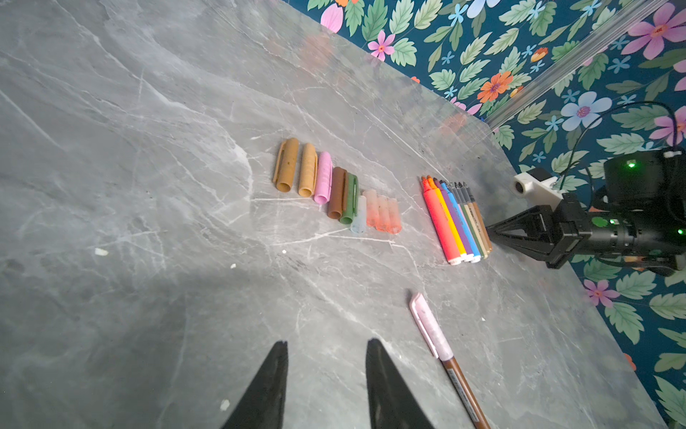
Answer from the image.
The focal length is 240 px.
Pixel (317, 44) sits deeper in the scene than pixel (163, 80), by 7.0 inches.
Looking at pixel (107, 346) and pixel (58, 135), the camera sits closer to pixel (107, 346).
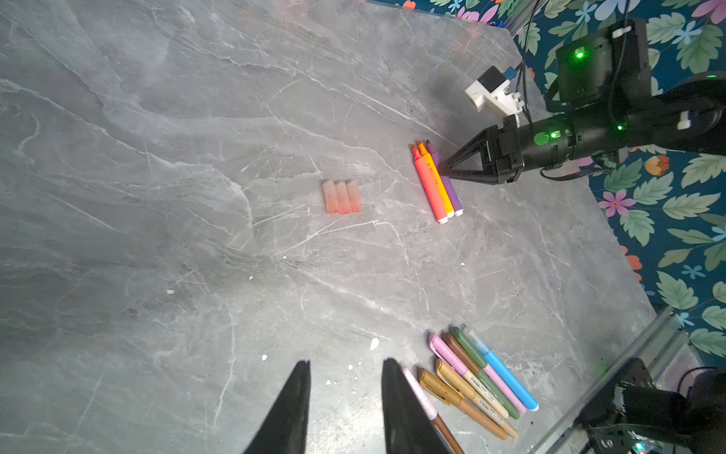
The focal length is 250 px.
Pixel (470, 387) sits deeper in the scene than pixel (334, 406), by 2.0 inches.
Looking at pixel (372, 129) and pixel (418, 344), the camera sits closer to pixel (418, 344).
